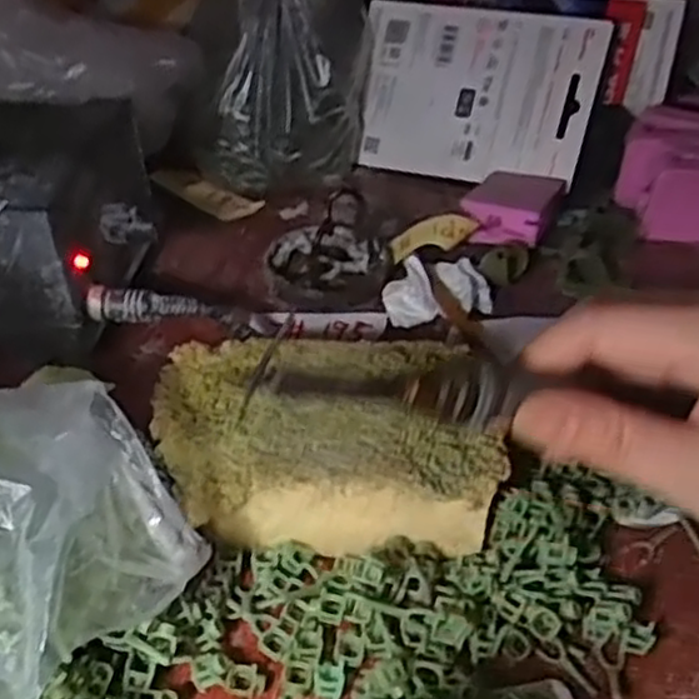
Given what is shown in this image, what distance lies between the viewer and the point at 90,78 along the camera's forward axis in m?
0.495

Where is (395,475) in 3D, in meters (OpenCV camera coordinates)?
(0.018, 0.049, 0.328)

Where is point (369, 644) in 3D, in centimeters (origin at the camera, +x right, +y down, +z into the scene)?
(0.7, 10.8, 30.6)

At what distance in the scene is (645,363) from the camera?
0.279 metres

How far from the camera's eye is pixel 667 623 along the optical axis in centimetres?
33.5

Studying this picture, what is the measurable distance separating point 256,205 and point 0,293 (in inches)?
8.06

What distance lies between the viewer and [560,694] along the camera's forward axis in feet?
0.989

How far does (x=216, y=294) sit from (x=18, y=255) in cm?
12.9

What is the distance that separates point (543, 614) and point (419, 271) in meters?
0.211

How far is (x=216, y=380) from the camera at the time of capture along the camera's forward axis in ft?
1.212

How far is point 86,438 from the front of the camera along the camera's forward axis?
279mm

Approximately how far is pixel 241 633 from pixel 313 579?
0.035 m

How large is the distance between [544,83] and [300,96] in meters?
0.156

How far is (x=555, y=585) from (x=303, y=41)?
35.8 cm

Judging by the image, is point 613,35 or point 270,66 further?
point 613,35

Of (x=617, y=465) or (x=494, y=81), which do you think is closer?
(x=617, y=465)

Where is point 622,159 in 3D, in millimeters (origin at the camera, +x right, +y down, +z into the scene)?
(173, -118, 586)

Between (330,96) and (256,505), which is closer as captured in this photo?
(256,505)

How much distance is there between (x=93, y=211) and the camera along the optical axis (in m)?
0.412

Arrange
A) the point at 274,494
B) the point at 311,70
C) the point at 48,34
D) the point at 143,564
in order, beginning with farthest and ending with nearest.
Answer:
1. the point at 311,70
2. the point at 48,34
3. the point at 274,494
4. the point at 143,564

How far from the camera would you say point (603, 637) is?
1.048 ft

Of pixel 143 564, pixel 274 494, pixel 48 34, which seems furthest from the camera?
pixel 48 34

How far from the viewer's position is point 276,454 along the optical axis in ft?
1.081
